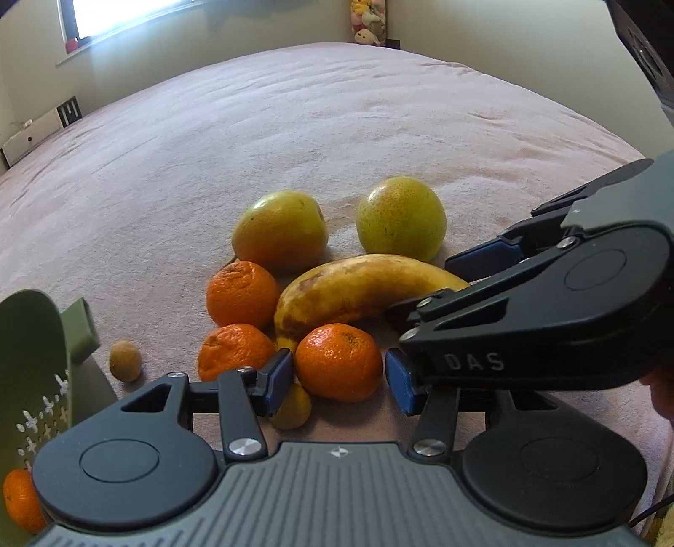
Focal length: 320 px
[request] How much greater is the camera distance to pixel 178,70 than to pixel 454,138?
[reply] 117.6 centimetres
[request] For this image, is the camera closer to pixel 340,357 or not, when compared with pixel 126,493?
[reply] No
[request] Compute the depth of pixel 185,214 in camera coordinates.
[reply] 29.0 centimetres
[request] What's the straight distance from pixel 432,349 over to pixel 185,214?
[reply] 28.4 centimetres
[request] Quick sanity check: pixel 82,412 more than 20 centimetres out from the camera?
[reply] No
